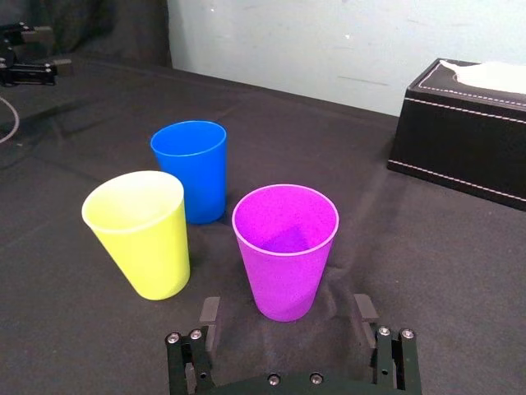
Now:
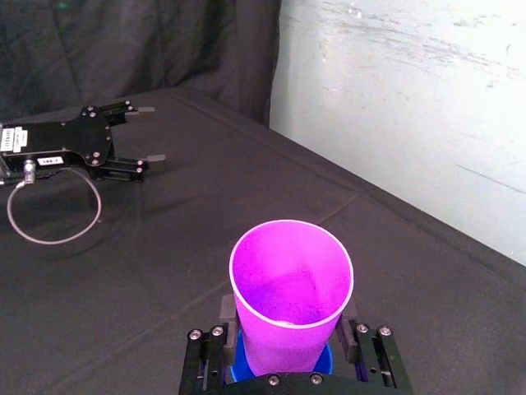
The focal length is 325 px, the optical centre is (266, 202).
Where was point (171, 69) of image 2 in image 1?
[63, 33]
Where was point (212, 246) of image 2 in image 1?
[133, 142]
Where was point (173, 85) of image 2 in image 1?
[69, 50]
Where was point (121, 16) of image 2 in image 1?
out of view
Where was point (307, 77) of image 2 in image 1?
[202, 30]
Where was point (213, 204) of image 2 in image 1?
[128, 119]
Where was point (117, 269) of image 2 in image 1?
[47, 170]
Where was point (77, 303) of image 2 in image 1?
[14, 195]
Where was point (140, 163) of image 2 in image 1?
[47, 65]
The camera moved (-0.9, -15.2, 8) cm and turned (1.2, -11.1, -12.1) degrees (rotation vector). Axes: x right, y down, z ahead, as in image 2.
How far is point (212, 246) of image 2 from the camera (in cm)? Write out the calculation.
Same point in image 1: (133, 142)
Lens distortion: small
Corrected for the turn = (133, 142) rotated by (-1.2, 11.1, 12.1) degrees = (215, 133)
Disparity in y = 133 - 246 = -113 px
Pixels from centre = 133 - 202 = -69 px
Depth = (focal length · move down - pixels from centre · move ahead) / disparity = (325 · (-15.2) - (-69) · 8) / (-113) = (-4940 - (-552)) / (-113) = -4388 / (-113) = 38.8 cm
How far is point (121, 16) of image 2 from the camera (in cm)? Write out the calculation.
Same point in image 1: out of view, so can't triangulate
Estimated depth ≈ 67.3 cm
